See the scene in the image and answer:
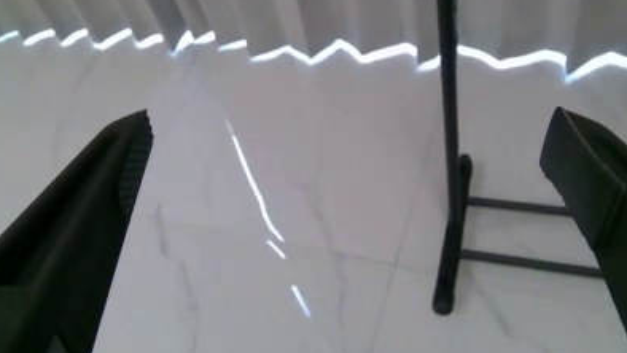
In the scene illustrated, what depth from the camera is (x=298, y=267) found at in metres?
1.23

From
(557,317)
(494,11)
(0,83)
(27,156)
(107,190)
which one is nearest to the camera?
(107,190)

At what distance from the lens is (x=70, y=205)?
6.74 inches

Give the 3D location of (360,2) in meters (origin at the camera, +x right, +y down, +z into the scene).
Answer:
(0.141, -0.519, 1.512)

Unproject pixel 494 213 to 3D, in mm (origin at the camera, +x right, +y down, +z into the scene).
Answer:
(418, 85, 1208)

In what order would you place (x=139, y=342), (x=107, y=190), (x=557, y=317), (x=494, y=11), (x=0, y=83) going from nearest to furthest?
1. (x=107, y=190)
2. (x=557, y=317)
3. (x=139, y=342)
4. (x=494, y=11)
5. (x=0, y=83)

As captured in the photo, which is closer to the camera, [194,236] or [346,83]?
[194,236]

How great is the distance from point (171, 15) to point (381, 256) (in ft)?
3.94

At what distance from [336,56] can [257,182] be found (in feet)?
1.70

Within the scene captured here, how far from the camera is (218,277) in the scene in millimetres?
1255

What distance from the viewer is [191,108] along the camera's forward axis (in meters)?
1.65

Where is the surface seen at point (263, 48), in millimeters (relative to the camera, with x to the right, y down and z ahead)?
(-170, -441, 1754)

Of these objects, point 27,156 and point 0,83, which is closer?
point 27,156

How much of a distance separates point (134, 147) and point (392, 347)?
968 millimetres

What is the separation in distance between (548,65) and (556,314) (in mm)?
734

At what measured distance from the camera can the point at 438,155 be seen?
1.35 metres

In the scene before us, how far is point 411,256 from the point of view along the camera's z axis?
3.891ft

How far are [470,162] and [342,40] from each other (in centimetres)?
62.8

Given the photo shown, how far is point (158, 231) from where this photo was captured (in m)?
1.38

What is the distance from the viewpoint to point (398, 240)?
1.22 metres

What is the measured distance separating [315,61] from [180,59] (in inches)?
19.92

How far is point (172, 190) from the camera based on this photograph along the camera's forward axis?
1459 mm
